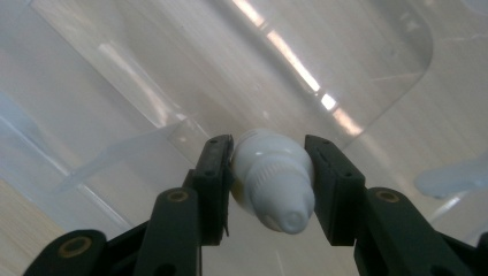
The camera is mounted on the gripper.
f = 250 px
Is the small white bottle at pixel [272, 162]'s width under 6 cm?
yes
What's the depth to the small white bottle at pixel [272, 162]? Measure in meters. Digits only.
0.078
